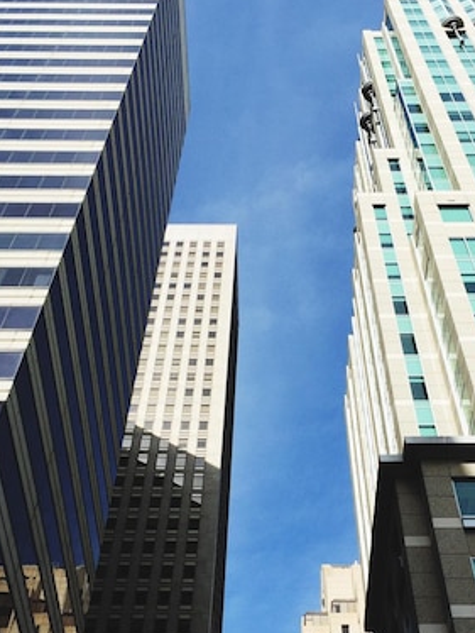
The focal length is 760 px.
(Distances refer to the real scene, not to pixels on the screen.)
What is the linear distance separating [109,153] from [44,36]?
21.0m

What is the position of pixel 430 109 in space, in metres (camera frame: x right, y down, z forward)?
(15.37, -16.44, 61.24)

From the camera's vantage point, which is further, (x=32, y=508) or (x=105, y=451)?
(x=105, y=451)

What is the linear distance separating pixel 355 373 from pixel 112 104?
33231mm

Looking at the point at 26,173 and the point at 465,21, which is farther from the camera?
the point at 465,21

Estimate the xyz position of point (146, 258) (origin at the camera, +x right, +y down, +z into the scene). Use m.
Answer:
(-7.76, -4.93, 66.09)

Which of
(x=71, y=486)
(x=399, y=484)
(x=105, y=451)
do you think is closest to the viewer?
(x=399, y=484)

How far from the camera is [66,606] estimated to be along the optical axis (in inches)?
1570

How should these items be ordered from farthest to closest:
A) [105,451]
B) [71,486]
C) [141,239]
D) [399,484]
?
[141,239], [105,451], [71,486], [399,484]

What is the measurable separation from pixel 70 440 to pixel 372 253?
25191mm

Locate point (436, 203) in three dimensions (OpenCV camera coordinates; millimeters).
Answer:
(12932, -7254, 49466)

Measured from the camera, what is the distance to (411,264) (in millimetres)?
52151

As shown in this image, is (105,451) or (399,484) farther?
(105,451)

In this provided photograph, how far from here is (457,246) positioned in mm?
46147

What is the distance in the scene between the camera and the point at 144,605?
2867 inches

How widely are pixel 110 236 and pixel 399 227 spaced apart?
69.0 feet

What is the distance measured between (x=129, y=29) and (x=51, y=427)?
42573 millimetres

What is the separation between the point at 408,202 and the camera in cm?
5925

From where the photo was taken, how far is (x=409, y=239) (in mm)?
54967

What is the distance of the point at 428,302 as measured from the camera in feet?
157

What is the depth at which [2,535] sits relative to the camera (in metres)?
30.6

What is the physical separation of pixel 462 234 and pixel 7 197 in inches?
1065

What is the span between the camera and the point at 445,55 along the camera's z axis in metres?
70.4
